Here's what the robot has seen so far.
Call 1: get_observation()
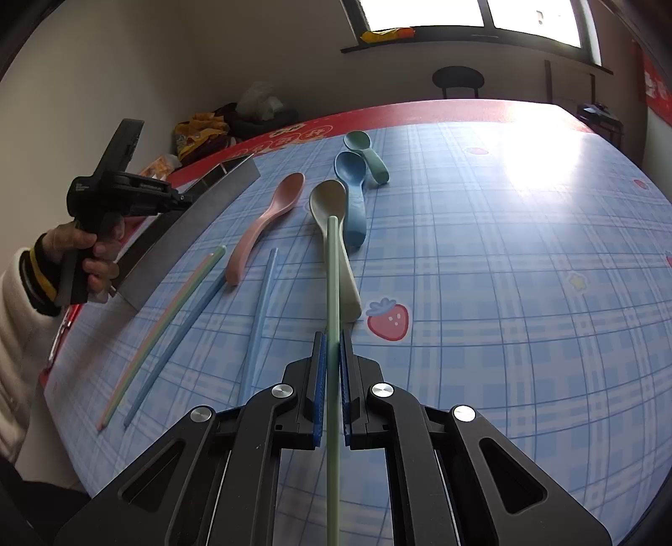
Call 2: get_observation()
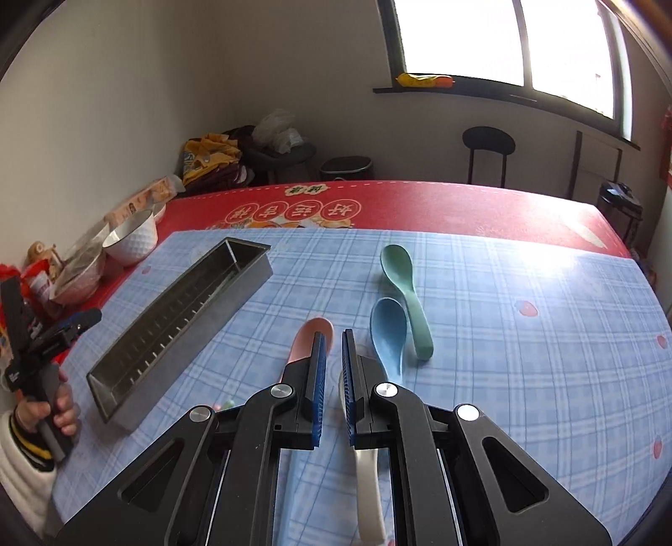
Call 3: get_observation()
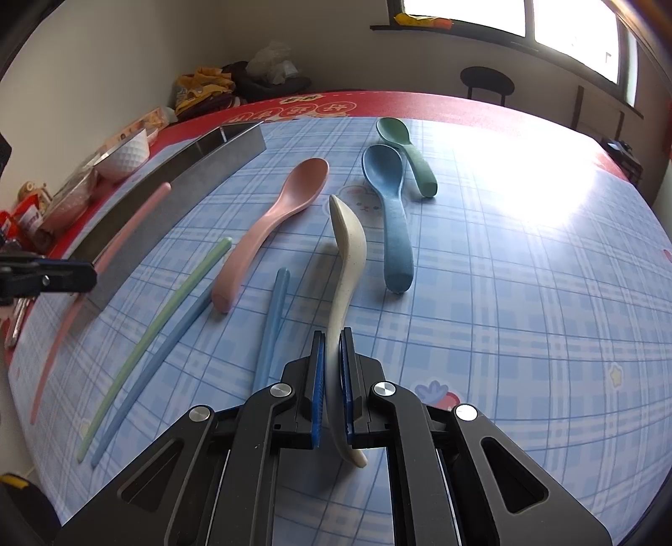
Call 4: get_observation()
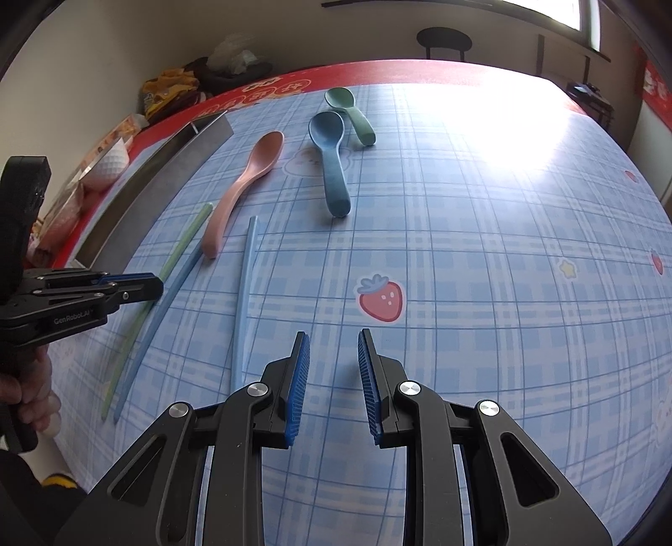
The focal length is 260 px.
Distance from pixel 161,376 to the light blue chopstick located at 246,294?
about 9.0 cm
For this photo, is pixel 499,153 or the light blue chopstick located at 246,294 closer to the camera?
the light blue chopstick located at 246,294
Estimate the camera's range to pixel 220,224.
about 18.5 cm
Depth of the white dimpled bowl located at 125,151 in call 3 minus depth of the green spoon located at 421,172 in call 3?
about 16.2 cm
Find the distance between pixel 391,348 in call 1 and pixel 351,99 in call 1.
about 131.7 cm
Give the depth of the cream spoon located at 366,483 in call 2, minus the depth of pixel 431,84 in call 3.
-73.3 cm
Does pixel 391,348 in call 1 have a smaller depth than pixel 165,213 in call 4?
yes
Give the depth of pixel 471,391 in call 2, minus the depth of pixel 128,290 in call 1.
-4.4 cm
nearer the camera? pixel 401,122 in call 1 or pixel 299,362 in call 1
pixel 299,362 in call 1
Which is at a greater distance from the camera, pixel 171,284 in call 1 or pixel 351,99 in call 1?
pixel 351,99 in call 1
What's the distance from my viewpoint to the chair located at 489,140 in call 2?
about 84.3 cm
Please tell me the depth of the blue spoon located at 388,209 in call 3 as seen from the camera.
about 16.2 cm
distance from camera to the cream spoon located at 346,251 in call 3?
about 12.8 cm
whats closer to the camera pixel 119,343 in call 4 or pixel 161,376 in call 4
pixel 161,376 in call 4
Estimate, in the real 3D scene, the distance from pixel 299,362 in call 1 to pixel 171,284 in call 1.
about 22.7 cm
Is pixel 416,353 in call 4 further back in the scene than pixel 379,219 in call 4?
no
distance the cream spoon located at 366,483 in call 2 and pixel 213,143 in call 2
about 116.9 cm
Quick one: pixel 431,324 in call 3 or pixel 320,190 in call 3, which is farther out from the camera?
pixel 320,190 in call 3
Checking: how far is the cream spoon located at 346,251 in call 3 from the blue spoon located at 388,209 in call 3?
about 5.5 cm
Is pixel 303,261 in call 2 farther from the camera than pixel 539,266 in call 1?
yes
